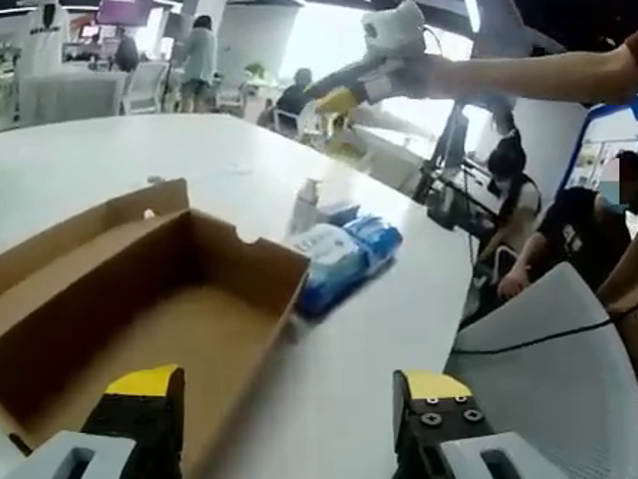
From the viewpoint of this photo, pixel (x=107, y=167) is 20.5 inches away.
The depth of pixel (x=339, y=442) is 9.3 inches.
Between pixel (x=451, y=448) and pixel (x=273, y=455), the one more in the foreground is pixel (x=451, y=448).
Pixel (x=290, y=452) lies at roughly 8.4 inches from the camera.
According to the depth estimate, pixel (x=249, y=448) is 8.1 inches from the camera.
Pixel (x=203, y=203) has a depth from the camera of 20.6 inches.
